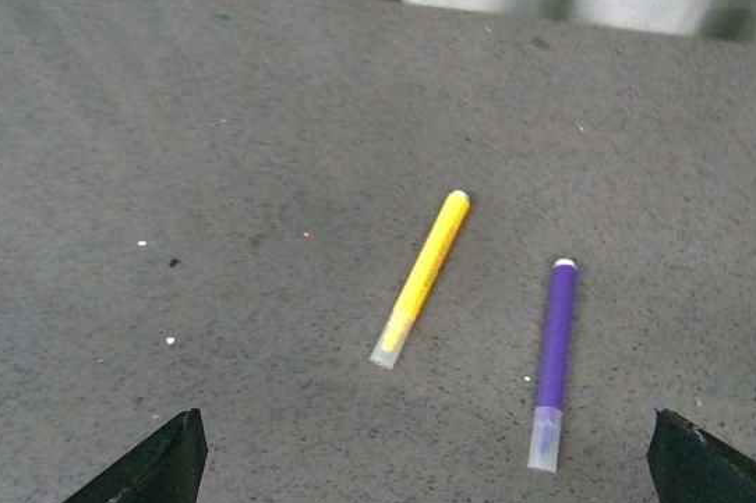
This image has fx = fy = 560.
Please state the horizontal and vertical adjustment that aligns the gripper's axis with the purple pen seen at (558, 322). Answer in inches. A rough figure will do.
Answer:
Right 4 in / down 4 in.
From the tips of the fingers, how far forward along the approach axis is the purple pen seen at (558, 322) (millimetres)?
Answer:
214 mm.
